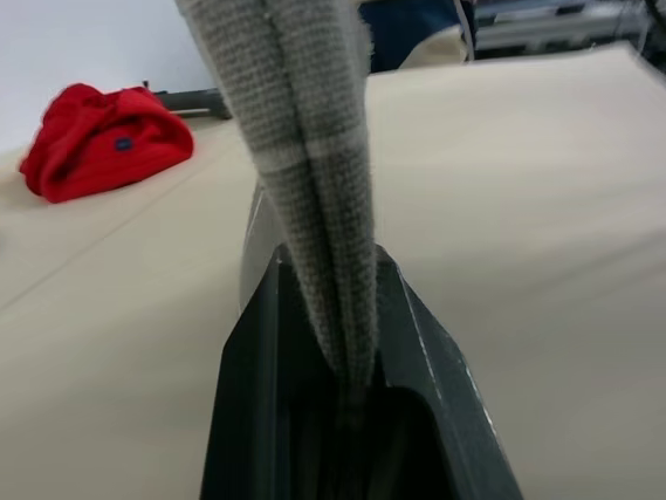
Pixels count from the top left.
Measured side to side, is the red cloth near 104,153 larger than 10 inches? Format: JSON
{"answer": false}
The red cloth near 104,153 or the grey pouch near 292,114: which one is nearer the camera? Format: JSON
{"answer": "grey pouch"}
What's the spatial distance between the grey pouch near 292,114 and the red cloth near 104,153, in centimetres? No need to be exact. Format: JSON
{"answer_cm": 41}
